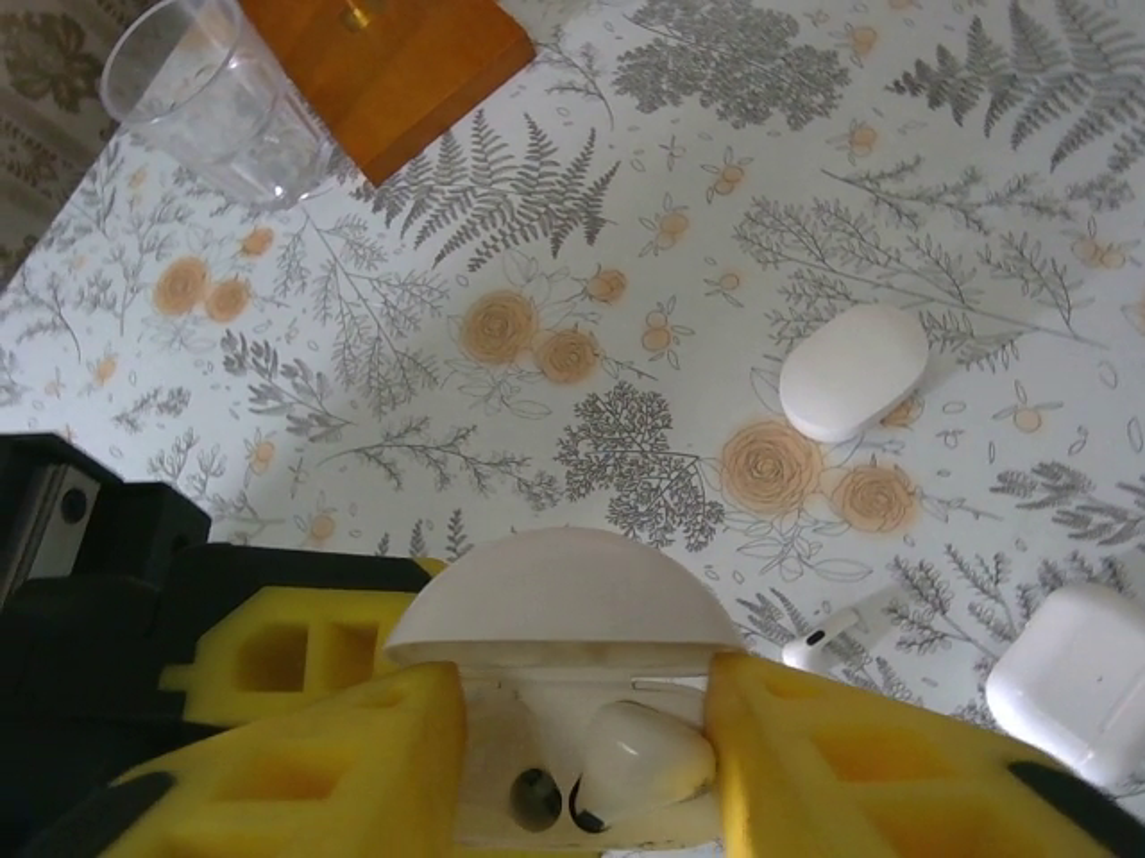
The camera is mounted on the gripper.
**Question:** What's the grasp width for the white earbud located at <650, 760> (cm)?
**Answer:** Just about 1.6 cm.

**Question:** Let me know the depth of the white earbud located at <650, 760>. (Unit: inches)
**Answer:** Around 3.3 in.

